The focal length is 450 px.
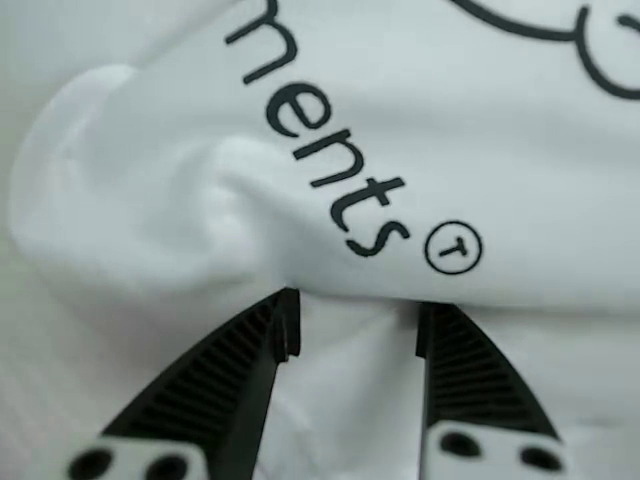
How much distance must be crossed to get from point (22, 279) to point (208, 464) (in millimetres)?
92

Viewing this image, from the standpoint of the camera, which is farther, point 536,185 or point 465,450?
point 536,185

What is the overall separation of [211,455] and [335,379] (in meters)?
0.070

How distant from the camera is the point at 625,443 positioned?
14.1 cm

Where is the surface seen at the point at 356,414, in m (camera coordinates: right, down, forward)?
(0.012, 0.056, 0.146)

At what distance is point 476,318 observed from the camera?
0.129 meters

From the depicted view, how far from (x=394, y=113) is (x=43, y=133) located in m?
0.090

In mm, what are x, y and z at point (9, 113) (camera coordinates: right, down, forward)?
(-77, -32, 112)

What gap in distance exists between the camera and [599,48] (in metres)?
0.103

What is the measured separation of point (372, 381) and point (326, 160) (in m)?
0.071

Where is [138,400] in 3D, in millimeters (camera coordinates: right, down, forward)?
(-36, 31, 89)

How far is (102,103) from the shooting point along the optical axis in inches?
4.53

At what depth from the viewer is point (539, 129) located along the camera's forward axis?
10.9cm

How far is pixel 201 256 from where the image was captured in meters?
0.124

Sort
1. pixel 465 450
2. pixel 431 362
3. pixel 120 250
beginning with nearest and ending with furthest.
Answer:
pixel 465 450 → pixel 431 362 → pixel 120 250

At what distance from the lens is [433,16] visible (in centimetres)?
10.4

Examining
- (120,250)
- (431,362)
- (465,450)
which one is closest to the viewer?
(465,450)

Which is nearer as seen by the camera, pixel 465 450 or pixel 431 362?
pixel 465 450

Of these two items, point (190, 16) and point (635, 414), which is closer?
point (190, 16)

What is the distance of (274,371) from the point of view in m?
0.119

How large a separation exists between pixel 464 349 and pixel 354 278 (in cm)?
3.6

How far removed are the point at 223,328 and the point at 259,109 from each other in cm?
5.5

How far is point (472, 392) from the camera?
0.294ft
